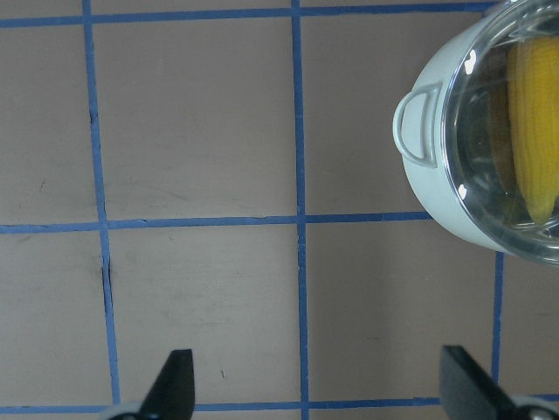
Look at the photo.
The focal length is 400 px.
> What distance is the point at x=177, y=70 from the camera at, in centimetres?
That's 46.8 centimetres.
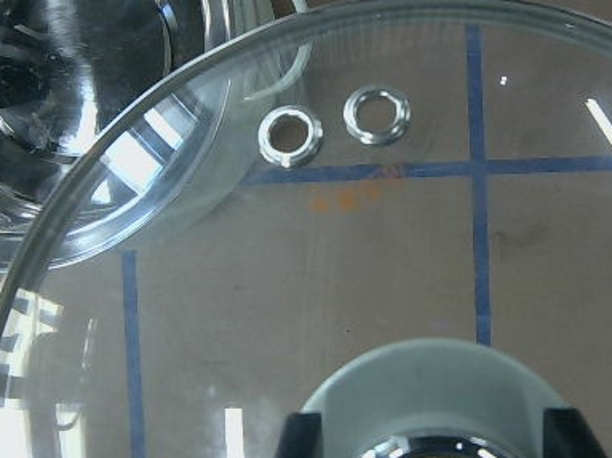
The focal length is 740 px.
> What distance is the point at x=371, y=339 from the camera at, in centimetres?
That's 42.4 centimetres.
